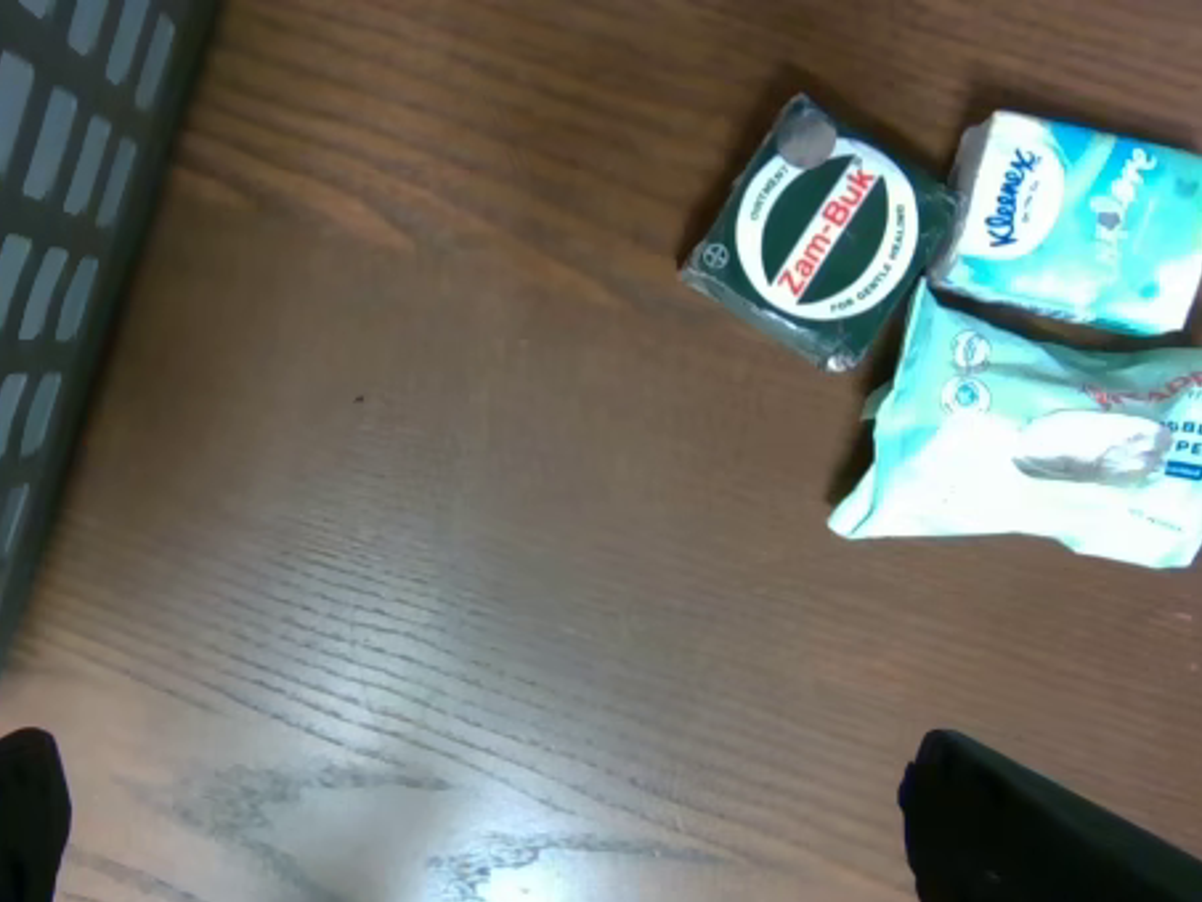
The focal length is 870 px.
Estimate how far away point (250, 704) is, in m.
0.316
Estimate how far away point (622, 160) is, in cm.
29.2
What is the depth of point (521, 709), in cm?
31.0
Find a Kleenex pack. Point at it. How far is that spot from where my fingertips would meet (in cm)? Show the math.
Where the fingertips would meet: at (468, 784), depth: about 9.5 cm
Kleenex pack: at (1091, 213), depth: about 25.7 cm
Ahead = object depth - fingertip depth = 25.7 - 9.5 = 16.2 cm
Right of the fingertips: about 18.6 cm
Down from the fingertips: about -11.4 cm
Straight-line distance = sqrt(ahead^2 + right^2 + down^2) = sqrt(16.2^2 + 18.6^2 + (-11.4)^2) = 27.2 cm
